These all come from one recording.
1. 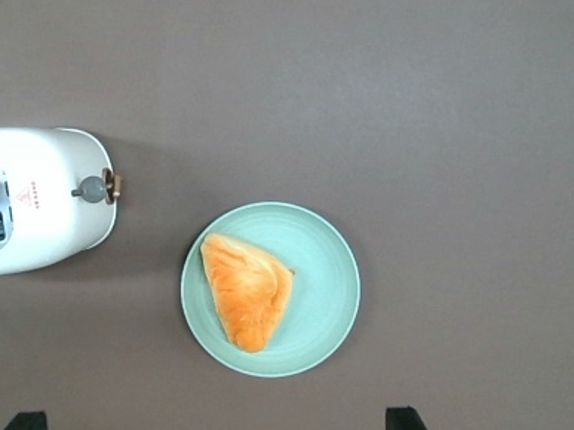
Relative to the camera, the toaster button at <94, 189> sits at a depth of 50 centimetres.
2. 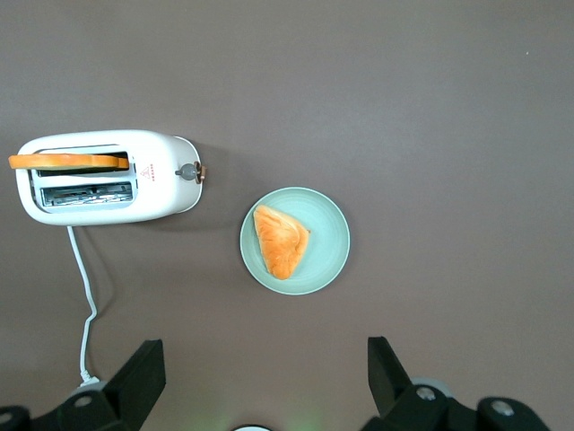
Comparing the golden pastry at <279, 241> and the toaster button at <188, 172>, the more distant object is the golden pastry.
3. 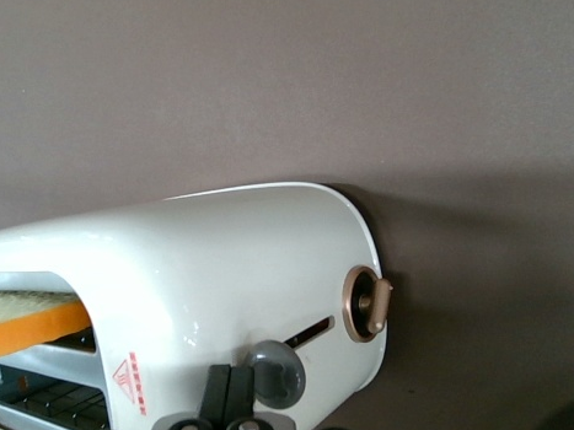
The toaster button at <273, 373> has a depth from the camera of 16 centimetres.
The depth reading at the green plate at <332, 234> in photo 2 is 64 centimetres.
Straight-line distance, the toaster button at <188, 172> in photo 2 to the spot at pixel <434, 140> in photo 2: 44 centimetres.
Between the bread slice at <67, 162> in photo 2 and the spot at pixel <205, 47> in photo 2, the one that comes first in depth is the bread slice at <67, 162> in photo 2.
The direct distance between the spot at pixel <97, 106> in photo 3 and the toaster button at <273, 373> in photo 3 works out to 35 centimetres.
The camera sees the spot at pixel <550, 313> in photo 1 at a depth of 68 centimetres.
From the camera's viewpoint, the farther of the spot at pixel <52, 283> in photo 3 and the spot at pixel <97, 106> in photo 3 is the spot at pixel <97, 106> in photo 3.
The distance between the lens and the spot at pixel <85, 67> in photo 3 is 43 centimetres.
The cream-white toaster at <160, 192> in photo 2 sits 48 centimetres from the camera.
